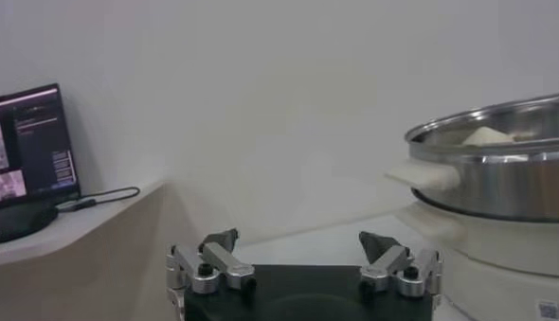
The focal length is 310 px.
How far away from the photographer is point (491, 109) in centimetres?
47.5

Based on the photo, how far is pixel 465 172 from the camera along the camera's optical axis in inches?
11.65

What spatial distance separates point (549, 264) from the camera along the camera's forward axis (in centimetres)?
27.1

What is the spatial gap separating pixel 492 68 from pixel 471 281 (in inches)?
21.39

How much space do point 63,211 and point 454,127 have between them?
0.67 metres

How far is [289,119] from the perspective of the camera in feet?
2.30

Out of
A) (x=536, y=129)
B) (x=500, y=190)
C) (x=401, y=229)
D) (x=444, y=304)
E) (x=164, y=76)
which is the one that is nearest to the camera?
(x=500, y=190)

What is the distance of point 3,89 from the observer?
71.5cm

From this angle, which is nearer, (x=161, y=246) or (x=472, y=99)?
(x=472, y=99)

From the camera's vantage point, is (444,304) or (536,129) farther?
(536,129)

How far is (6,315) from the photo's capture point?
776mm

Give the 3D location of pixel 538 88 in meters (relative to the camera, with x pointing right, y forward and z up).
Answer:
(0.568, 0.668, 0.158)

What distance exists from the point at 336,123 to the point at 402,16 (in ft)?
0.87

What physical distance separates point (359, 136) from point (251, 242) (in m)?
0.35

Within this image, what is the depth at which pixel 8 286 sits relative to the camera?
2.510 ft

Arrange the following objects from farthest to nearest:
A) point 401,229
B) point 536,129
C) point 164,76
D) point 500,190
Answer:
point 164,76, point 401,229, point 536,129, point 500,190

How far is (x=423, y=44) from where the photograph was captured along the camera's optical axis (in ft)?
2.21

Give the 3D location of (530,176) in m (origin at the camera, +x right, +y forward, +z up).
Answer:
(0.212, 0.257, -0.014)

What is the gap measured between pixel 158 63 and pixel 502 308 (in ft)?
2.37

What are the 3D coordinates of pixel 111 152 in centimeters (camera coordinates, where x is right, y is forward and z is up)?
(-38.5, 72.1, 1.7)

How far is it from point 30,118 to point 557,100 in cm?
98.1

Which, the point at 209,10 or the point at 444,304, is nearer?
the point at 444,304

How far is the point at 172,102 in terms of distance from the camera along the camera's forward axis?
70.3cm
